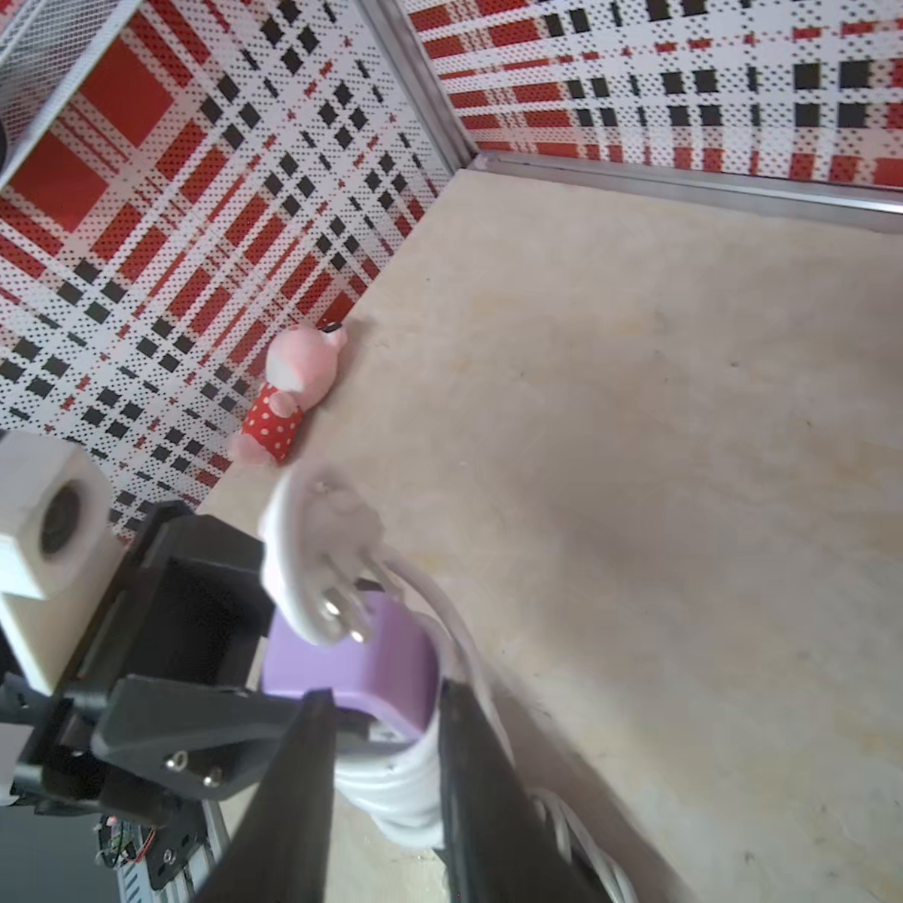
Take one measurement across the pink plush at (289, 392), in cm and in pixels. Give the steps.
Actual size ≈ 17.1 cm
Edge pixels: (261, 464), (315, 329)
Size in pixels = √((315 − 261)² + (464 − 329)²) = 145 px
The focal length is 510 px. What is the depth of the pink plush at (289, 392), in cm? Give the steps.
Depth = focal length × actual size ÷ size in pixels = 510 × 17.1 ÷ 145 = 60.1 cm
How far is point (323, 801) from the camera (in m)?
0.075
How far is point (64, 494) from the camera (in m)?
0.140
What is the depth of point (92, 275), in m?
0.600
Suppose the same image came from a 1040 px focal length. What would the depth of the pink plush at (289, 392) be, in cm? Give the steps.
Depth = focal length × actual size ÷ size in pixels = 1040 × 17.1 ÷ 145 = 122.6 cm
